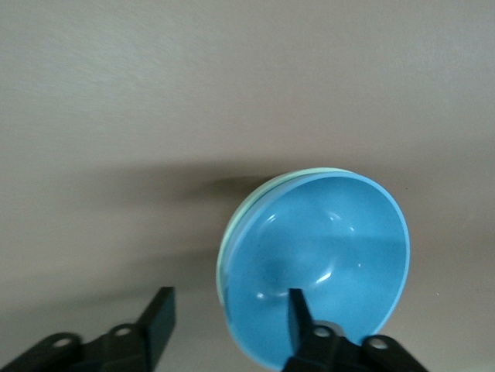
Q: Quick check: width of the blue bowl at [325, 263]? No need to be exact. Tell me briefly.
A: 14 cm, roughly.
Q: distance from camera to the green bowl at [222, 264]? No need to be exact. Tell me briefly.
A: Depth: 19 cm.
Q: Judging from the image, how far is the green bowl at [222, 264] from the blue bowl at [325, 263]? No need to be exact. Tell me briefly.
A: Straight line: 10 cm.
